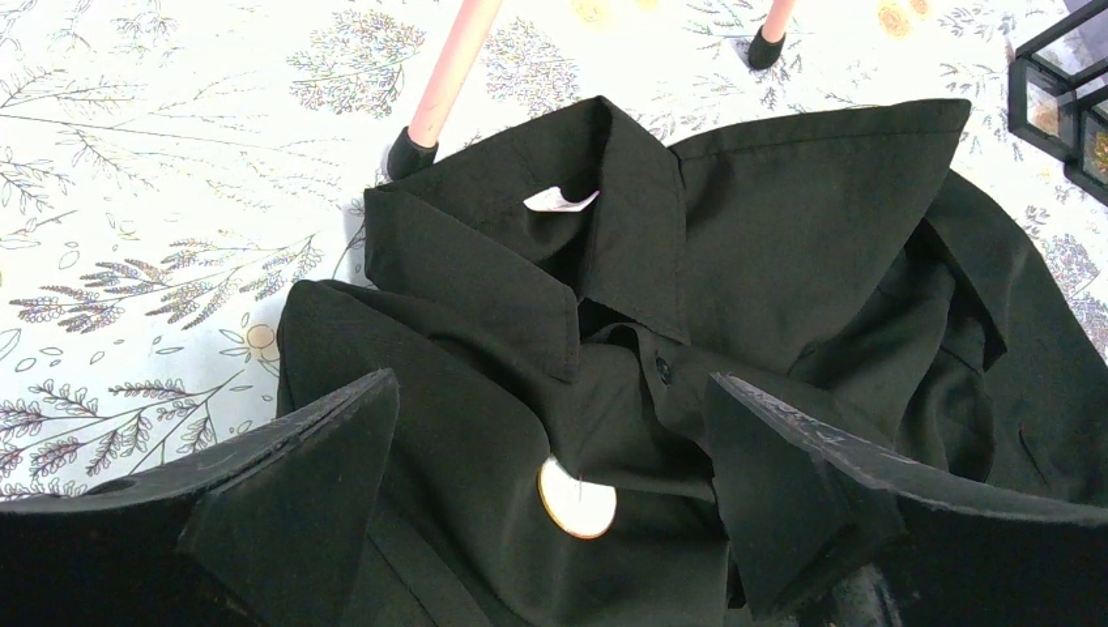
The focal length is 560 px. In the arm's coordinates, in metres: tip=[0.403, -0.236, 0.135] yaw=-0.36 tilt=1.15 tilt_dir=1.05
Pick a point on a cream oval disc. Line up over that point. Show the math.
Cream oval disc: pixel (579, 502)
Where the gripper would land: (503, 405)
Offset right in the image ≈ 0.052 m
Offset up in the image ≈ -0.036 m
Image right, in the arm's axes = (cos(yaw), sin(yaw)) = (cos(-0.36), sin(-0.36)) = (0.936, -0.352)
Image up, in the arm's axes = (-sin(yaw), cos(yaw)) = (0.352, 0.936)
Move = offset right * image right + offset up * image up = 0.052 * (0.936, -0.352) + (-0.036) * (0.352, 0.936) = (0.036, -0.052) m
Goal = tip + move = (0.403, -0.236) + (0.036, -0.052) = (0.439, -0.288) m
Distance to move = sqrt(0.036^2 + (-0.052)^2) = 0.063 m
Already lined up (within 0.02 m)? 0.063 >= 0.02, so no
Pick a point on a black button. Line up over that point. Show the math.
Black button: pixel (659, 362)
Where the gripper would land: (503, 405)
Offset right in the image ≈ 0.086 m
Offset up in the image ≈ 0.027 m
Image right, in the arm's axes = (cos(yaw), sin(yaw)) = (cos(-0.36), sin(-0.36)) = (0.936, -0.352)
Image up, in the arm's axes = (-sin(yaw), cos(yaw)) = (0.352, 0.936)
Move = offset right * image right + offset up * image up = 0.086 * (0.936, -0.352) + 0.027 * (0.352, 0.936) = (0.090, -0.005) m
Goal = tip + move = (0.403, -0.236) + (0.090, -0.005) = (0.493, -0.241) m
Distance to move = sqrt(0.090^2 + (-0.005)^2) = 0.090 m
Already lined up (within 0.02 m)? 0.090 >= 0.02, so no
